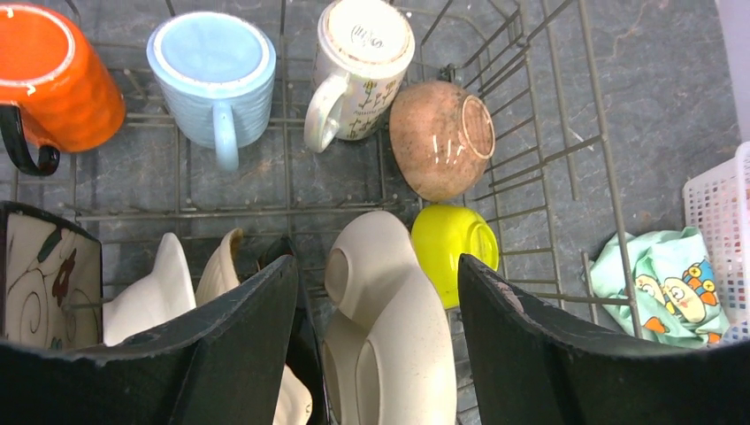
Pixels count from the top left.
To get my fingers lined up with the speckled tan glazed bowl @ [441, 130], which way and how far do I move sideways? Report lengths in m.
right: 0.060 m
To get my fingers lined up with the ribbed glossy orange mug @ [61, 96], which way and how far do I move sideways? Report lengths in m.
left: 0.240 m
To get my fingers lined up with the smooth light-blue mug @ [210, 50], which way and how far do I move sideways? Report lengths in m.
left: 0.142 m
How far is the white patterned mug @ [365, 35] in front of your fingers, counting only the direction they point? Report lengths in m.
0.242 m
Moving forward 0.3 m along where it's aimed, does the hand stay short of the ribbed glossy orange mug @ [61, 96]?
no
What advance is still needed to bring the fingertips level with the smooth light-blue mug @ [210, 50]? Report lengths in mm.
231 mm
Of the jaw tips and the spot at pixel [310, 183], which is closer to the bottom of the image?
the jaw tips
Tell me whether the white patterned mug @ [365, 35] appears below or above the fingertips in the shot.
above
